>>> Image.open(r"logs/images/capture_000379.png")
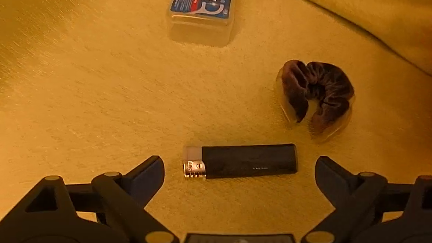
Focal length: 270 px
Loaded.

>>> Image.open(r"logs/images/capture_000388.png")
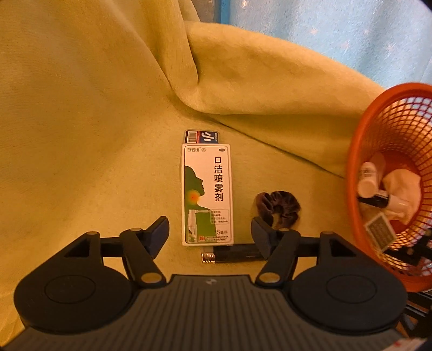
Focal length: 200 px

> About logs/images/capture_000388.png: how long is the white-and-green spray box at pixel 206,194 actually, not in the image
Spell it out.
Four inches
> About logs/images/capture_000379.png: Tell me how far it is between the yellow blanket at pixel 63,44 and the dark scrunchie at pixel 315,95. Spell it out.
Nine inches
